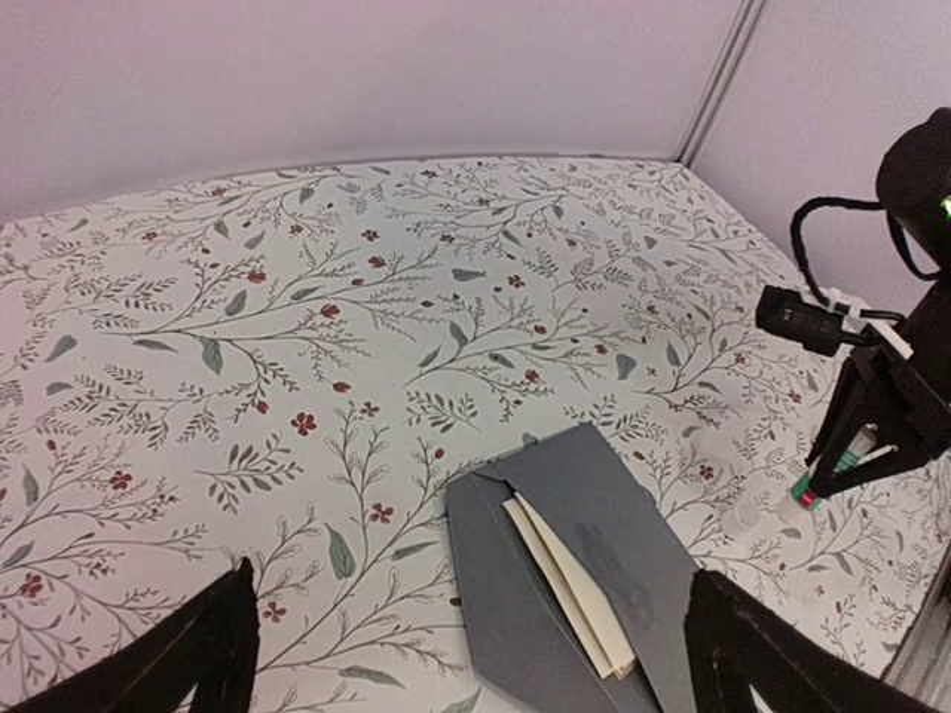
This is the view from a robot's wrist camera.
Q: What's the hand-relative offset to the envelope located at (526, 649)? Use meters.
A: 0.030m right / 0.168m down / 0.089m forward.
